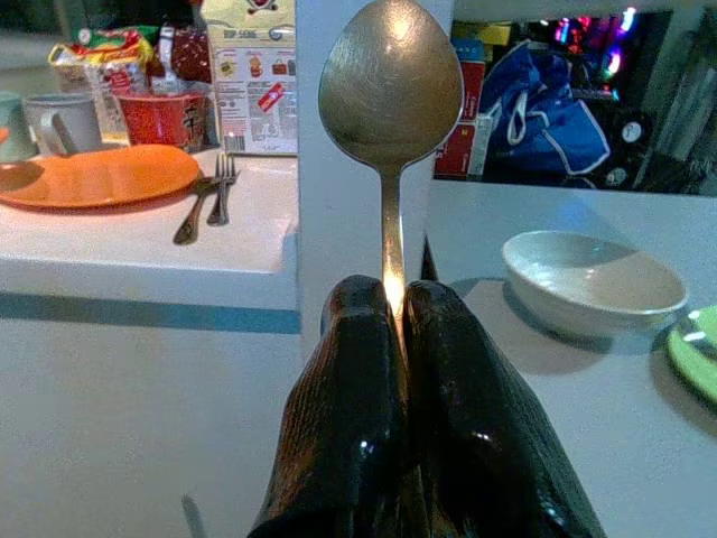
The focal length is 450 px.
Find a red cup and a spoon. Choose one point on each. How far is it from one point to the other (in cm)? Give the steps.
Red cup: at (173, 120), depth ≈ 62.5 cm
Spoon: at (392, 81), depth ≈ 12.5 cm
Gap across the image ≈ 30.6 cm
Depth gap = 62.5 − 12.5 = 50.0 cm
Total distance = √(gap across the image² + depth gap²) = √(30.6² + 50.0²) = 58.6 cm
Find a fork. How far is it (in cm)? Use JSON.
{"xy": [225, 173], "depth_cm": 56.2}
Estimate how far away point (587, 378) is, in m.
0.369
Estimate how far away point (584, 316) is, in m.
0.376
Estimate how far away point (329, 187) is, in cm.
31.6
